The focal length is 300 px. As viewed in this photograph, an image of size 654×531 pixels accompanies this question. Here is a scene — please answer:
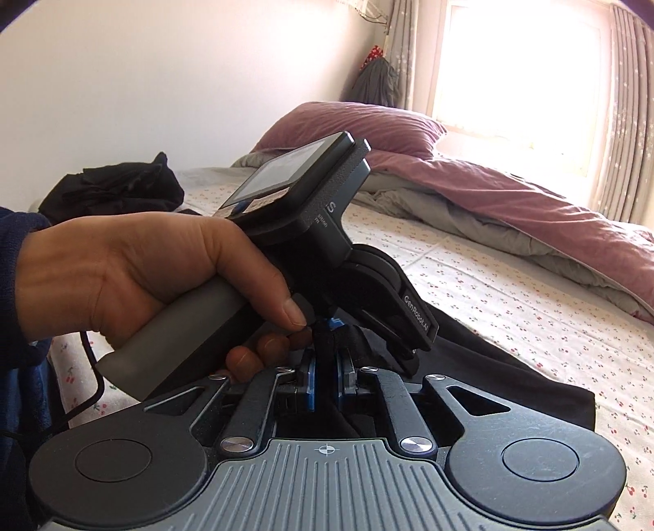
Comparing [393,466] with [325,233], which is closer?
[393,466]

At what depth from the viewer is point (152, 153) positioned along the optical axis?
123.7cm

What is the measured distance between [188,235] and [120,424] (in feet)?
0.291

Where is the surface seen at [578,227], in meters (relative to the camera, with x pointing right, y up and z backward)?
(0.625, 0.137, -0.568)

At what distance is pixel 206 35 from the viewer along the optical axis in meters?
1.073

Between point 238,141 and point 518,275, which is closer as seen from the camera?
point 518,275

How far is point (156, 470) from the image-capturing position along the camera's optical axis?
0.043 m

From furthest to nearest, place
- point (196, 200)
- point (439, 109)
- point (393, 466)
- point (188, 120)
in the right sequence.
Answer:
point (439, 109)
point (188, 120)
point (196, 200)
point (393, 466)

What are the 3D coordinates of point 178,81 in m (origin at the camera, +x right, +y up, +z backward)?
(-0.747, 0.989, -1.126)

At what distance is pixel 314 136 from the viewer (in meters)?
0.947

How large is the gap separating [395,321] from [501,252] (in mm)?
629

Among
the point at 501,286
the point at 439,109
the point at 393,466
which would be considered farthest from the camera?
the point at 439,109

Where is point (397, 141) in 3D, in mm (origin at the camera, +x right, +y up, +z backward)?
(200, 418, -821)

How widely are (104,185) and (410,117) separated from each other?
89.2cm

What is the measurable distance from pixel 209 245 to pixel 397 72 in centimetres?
262.6

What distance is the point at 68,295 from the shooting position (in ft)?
0.299

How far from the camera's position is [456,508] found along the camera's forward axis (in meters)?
0.037

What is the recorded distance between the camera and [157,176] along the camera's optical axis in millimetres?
511

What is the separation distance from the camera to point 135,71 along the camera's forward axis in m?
0.910

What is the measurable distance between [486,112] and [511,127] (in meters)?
0.248

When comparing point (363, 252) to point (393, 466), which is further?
point (363, 252)

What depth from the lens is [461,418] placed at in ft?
0.207

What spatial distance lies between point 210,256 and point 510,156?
255.8 centimetres
